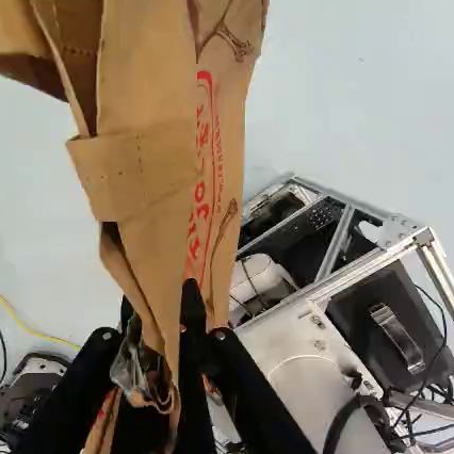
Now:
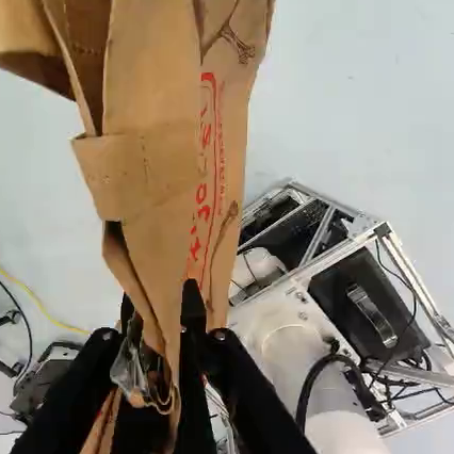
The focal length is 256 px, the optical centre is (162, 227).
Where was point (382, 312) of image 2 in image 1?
[410, 335]
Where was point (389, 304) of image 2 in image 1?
[420, 325]
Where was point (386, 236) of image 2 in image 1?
[427, 245]
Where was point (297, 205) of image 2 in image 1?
[302, 203]
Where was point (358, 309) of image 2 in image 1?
[383, 332]
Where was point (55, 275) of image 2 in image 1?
[30, 280]
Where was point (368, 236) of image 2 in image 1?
[405, 245]
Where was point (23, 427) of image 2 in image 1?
[0, 442]
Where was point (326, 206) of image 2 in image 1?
[342, 205]
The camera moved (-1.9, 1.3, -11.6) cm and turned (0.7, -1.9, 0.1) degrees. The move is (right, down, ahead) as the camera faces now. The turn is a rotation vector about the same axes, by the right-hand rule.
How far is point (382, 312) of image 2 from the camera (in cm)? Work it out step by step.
Same point in image 1: (410, 335)
Lens distortion: too large to triangulate
Depth by eye ~ 53.3 cm
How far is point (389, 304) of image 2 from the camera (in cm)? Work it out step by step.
Same point in image 1: (420, 325)
Lens distortion: too large to triangulate
Depth by eye ~ 52.9 cm
